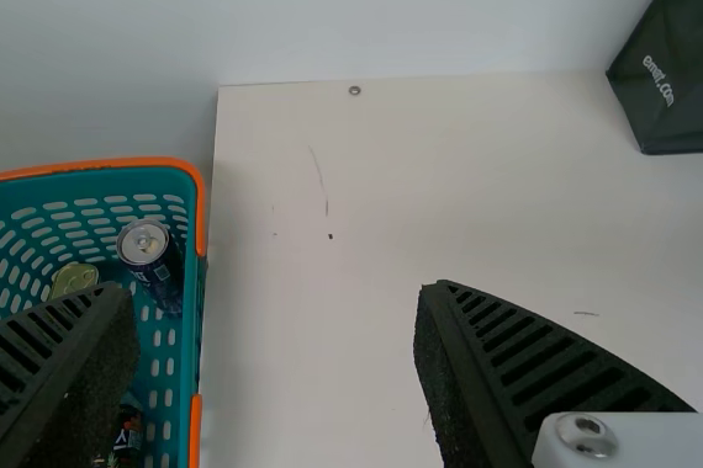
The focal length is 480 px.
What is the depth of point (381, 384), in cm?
43.2
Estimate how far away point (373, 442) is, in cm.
41.0
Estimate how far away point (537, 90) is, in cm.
58.3
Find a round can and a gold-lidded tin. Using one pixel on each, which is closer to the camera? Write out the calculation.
Round can: at (148, 249), depth ≈ 48.7 cm
Gold-lidded tin: at (74, 277), depth ≈ 59.0 cm
Compare the depths: 48.7 < 59.0
Closer: round can
